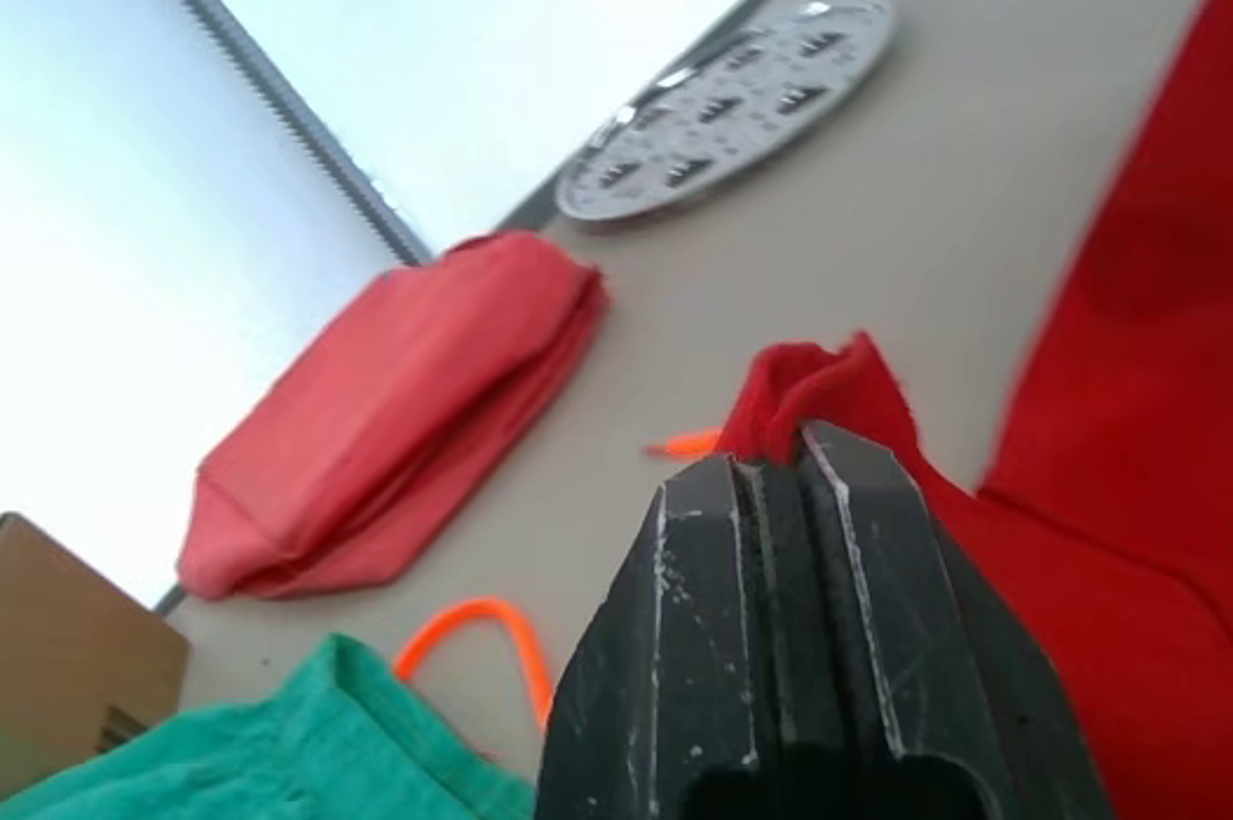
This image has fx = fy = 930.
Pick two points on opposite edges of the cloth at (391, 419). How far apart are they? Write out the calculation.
Real span ≈ 21.1 cm
Opposite edges: (233, 592), (552, 245)
Apparent span = √((552 − 233)² + (592 − 245)²) = 471 px
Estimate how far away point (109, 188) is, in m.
0.569
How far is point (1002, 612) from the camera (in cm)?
6.6
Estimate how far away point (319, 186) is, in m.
0.652
